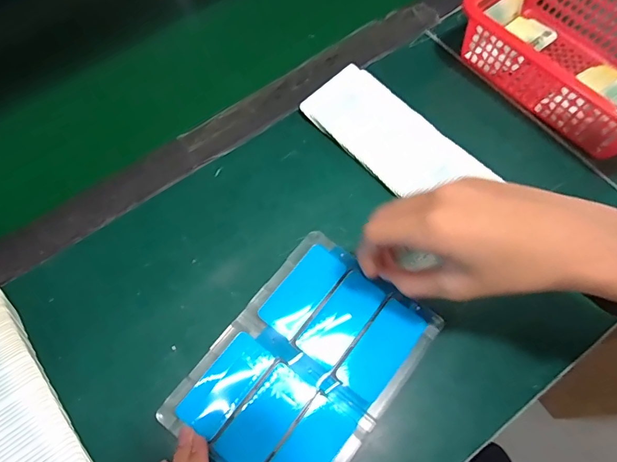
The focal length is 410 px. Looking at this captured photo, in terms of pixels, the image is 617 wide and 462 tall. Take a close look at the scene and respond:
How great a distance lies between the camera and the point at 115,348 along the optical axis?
32.3cm

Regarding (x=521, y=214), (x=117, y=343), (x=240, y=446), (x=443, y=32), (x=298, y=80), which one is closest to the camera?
(x=521, y=214)

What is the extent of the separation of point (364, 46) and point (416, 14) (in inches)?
3.37

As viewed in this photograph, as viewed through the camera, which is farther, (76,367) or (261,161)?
(261,161)

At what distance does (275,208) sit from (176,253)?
10.3cm

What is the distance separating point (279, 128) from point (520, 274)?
26.8 cm

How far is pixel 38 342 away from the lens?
31.6 cm

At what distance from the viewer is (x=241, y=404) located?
11.56 inches

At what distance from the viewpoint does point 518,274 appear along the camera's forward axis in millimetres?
260

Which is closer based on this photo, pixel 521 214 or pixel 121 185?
pixel 521 214

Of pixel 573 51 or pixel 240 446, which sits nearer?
pixel 240 446

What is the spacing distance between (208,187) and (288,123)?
0.107 meters

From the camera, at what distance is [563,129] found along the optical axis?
1.509 feet

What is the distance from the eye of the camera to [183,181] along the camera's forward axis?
1.323 ft

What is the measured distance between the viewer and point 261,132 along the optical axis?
0.431 meters

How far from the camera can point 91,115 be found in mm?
602

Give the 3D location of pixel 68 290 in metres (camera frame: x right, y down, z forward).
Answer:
(-0.216, 0.053, 0.343)

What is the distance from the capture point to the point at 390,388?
319mm

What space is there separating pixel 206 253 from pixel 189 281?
32 millimetres

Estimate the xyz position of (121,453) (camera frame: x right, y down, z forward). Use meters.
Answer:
(-0.145, 0.172, 0.285)

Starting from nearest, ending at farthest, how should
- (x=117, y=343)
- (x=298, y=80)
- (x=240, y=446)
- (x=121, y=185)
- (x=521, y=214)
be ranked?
(x=521, y=214), (x=240, y=446), (x=117, y=343), (x=121, y=185), (x=298, y=80)

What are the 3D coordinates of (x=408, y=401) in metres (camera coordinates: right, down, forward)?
(0.080, 0.140, 0.333)

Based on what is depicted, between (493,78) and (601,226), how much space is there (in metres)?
0.275
